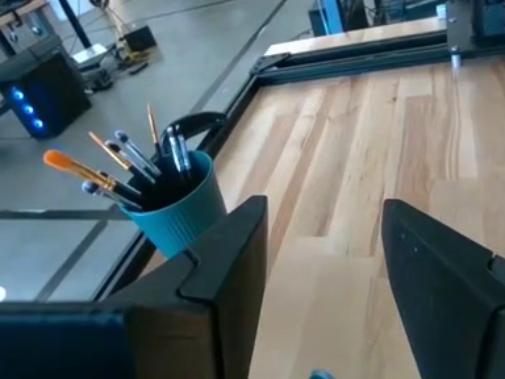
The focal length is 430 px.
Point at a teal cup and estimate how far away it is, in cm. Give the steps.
Location: (174, 224)
Endpoints: (146, 235), (215, 178)
Span in pixels = sqrt((215 - 146)^2 + (235 - 178)^2) = 89 px
Actual span: about 7.0 cm
Depth = focal length * actual span / span in pixels = 430 * 7.0 / 89 = 33.8 cm
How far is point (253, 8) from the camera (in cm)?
449.7
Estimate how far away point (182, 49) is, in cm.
400.8
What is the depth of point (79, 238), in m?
2.000
